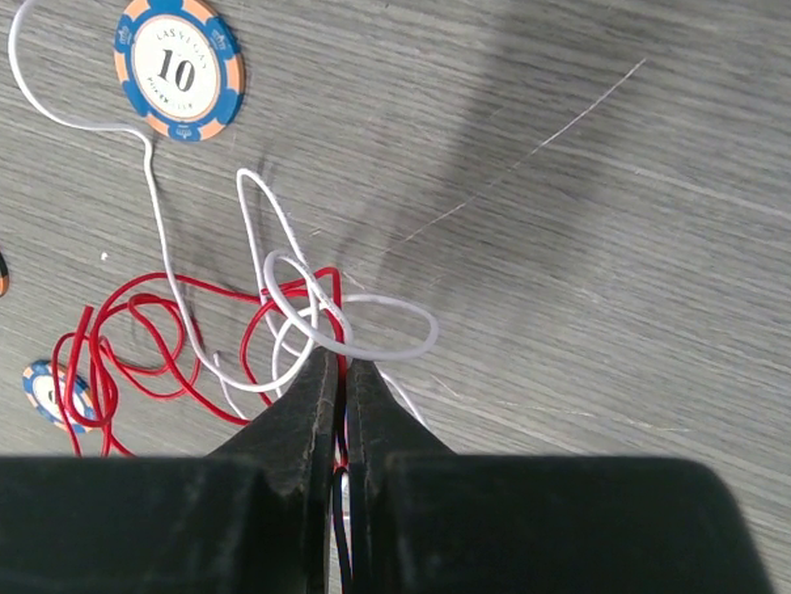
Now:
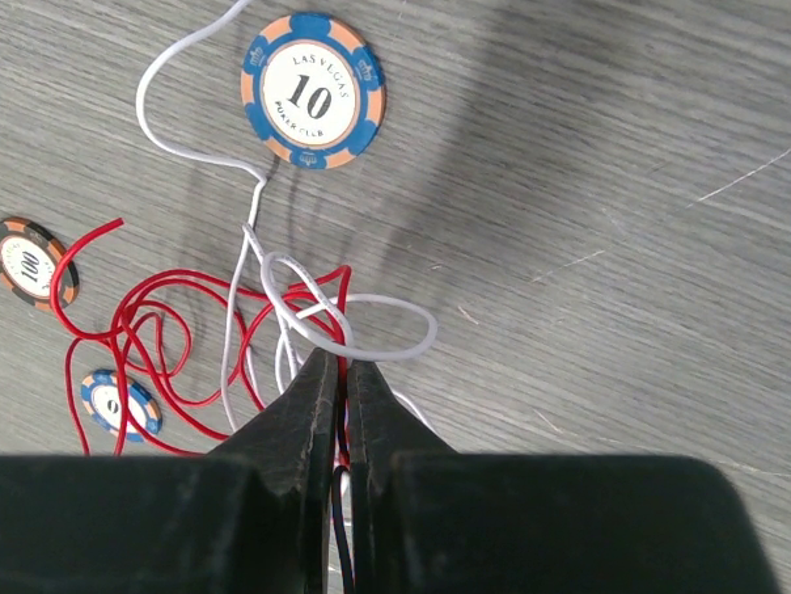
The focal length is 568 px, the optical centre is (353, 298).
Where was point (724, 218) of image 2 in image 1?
[569, 161]
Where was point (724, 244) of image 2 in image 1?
[575, 188]
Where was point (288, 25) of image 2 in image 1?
[146, 2]
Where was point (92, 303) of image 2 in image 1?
[23, 293]
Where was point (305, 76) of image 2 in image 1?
[169, 51]
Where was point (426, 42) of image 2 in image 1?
[270, 8]
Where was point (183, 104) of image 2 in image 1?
[72, 88]
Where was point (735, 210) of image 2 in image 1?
[578, 152]
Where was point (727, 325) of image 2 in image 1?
[594, 273]
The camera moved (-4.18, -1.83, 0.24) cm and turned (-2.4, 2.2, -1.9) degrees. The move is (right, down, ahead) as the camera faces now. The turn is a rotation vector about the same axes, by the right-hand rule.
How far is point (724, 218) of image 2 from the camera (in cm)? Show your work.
In image 1: (569, 161)
Lens distortion: small
Without the rotation = (569, 161) rotated by (2.4, -2.2, 1.9) degrees = (551, 145)
Disparity in x = 551 - 724 = -173 px
Pixels from centre = 551 - 353 = 198 px
Depth = (focal length * move right - pixels from centre * move ahead) / disparity = (568 * (-4.18) - 198 * 0.24) / (-173) = (-2374.24 - 47.52) / (-173) = -2421.76 / (-173) = 14.0 cm
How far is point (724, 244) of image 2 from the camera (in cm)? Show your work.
In image 1: (575, 188)
Lens distortion: small
Without the rotation = (575, 188) rotated by (2.4, -2.2, 1.9) degrees = (556, 172)
Disparity in x = 556 - 724 = -168 px
Pixels from centre = 556 - 353 = 203 px
Depth = (focal length * move right - pixels from centre * move ahead) / disparity = (568 * (-4.18) - 203 * 0.24) / (-168) = (-2374.24 - 48.72) / (-168) = -2422.96 / (-168) = 14.4 cm
